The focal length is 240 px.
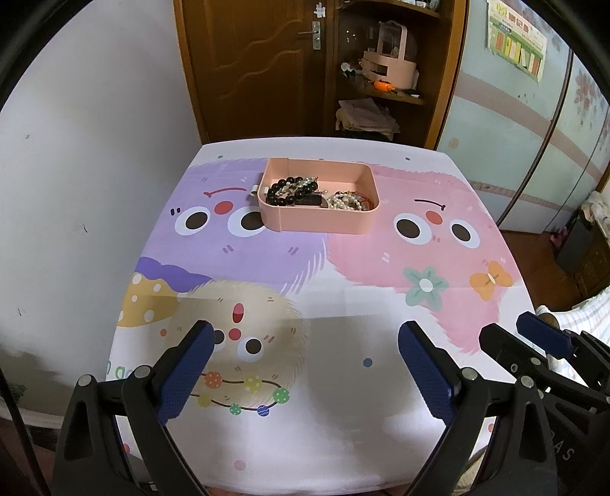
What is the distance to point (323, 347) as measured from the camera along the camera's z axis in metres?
0.246

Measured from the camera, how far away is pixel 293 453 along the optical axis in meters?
0.177

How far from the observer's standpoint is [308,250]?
1.062 feet

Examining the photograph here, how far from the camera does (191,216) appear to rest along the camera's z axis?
367mm

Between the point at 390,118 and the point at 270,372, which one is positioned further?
the point at 390,118

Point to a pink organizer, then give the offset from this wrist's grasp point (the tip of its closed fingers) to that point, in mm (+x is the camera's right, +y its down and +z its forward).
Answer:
(389, 67), offset (349, -813, 537)

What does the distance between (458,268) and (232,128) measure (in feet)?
5.160

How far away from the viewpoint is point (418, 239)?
0.338 metres

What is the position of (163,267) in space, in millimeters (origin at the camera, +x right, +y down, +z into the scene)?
(-208, 13, 306)

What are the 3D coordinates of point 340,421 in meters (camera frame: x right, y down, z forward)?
(0.038, 0.167, 0.198)

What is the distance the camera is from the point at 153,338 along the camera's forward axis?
243mm

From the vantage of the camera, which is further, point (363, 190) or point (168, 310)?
point (363, 190)

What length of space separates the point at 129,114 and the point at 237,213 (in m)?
0.867

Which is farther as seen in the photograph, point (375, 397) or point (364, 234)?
point (364, 234)

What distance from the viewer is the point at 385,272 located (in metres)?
0.302

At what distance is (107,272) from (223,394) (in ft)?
2.556

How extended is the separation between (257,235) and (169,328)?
0.181 m

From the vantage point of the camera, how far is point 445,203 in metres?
0.394
